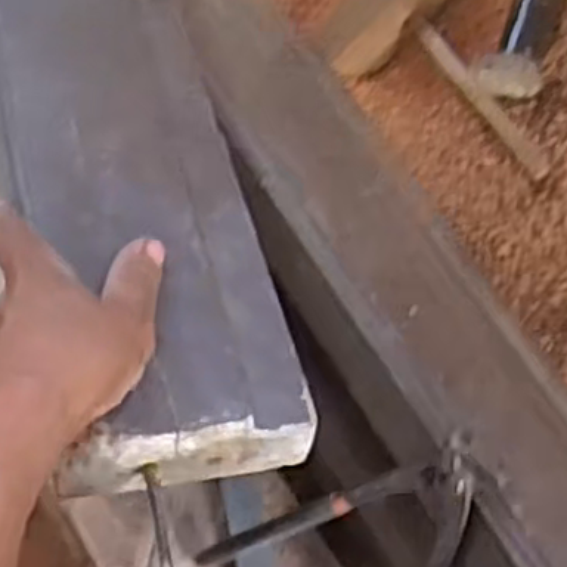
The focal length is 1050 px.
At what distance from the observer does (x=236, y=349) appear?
0.522 meters

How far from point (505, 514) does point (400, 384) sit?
0.094 metres

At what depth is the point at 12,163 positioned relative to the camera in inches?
22.67

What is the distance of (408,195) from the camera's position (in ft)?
2.390

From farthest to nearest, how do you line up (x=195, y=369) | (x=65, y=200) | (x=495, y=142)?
(x=495, y=142) > (x=65, y=200) > (x=195, y=369)

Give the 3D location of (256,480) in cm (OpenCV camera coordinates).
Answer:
(-1.8, 13.2, 69.3)

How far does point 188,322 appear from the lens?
524 mm

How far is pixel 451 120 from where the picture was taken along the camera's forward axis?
0.804 metres

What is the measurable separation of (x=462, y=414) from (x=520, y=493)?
2.13 inches

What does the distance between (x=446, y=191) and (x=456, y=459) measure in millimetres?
273

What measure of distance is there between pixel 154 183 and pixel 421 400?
0.193m

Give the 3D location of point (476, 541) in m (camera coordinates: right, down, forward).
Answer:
(0.108, 0.145, 0.582)

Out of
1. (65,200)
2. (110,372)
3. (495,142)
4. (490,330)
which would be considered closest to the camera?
(110,372)

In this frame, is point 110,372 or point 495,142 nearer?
point 110,372

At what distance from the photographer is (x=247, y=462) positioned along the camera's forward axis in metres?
0.521

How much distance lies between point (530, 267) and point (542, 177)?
6.5 centimetres

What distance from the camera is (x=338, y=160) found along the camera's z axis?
71.7 cm

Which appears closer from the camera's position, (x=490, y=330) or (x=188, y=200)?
(x=188, y=200)

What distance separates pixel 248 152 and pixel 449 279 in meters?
0.156

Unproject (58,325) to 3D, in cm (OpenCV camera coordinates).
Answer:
(-10.0, 1.9, 46.4)

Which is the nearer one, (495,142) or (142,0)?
(142,0)

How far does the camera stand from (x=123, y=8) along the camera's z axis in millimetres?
654

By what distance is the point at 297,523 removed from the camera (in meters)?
0.633
